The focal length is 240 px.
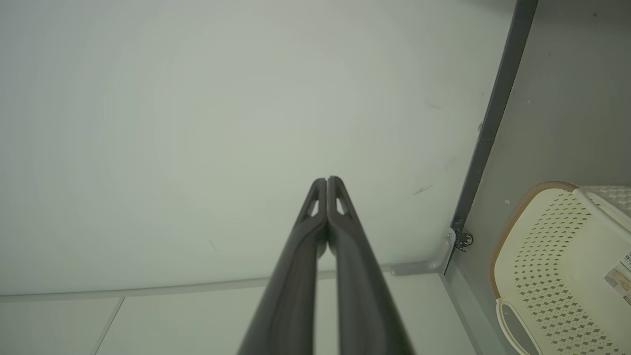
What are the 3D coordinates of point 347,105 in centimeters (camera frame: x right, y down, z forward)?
(7.4, -15.8, 55.2)

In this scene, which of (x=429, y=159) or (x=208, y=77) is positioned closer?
(x=208, y=77)

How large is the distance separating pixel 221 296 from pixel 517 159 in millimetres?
966

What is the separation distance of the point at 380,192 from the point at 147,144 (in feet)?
2.019

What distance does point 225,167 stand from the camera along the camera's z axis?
24.47 inches

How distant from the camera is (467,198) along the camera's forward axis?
749mm

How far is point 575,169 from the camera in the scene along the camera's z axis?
43.6cm

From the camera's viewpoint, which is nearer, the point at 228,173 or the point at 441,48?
the point at 441,48

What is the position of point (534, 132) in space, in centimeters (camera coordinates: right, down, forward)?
(47.8, -9.5, 51.8)

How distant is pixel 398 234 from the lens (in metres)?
0.823

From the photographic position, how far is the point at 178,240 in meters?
0.759

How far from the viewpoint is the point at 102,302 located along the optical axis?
826mm

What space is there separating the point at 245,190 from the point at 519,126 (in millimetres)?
691

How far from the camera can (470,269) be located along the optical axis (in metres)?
0.806

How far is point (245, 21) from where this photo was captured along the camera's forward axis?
44.1 centimetres

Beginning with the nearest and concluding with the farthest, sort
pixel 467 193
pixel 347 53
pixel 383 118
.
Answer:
pixel 347 53, pixel 383 118, pixel 467 193

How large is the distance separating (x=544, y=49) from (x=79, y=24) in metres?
0.895

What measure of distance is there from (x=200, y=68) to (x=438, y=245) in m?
0.904

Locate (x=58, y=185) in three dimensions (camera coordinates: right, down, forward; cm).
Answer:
(-66.7, 2.6, 60.7)

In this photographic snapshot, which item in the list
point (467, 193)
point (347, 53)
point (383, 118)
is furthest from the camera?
point (467, 193)

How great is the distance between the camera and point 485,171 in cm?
68.2

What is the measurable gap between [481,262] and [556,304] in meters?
0.316

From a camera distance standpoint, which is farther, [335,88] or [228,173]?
[228,173]
